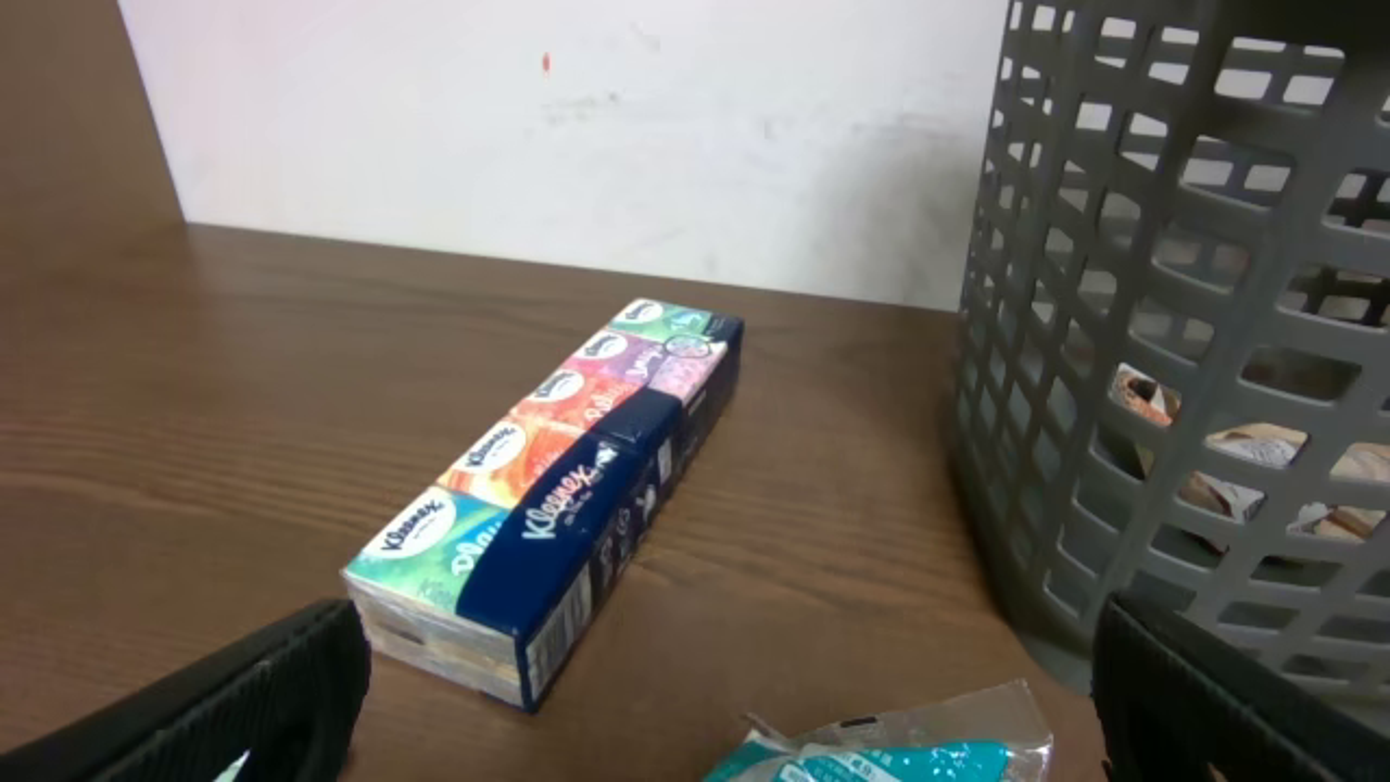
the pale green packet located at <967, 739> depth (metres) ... 0.182
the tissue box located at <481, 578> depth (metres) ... 0.250
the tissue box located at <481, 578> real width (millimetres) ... 85
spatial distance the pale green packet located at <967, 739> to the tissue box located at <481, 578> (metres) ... 0.164
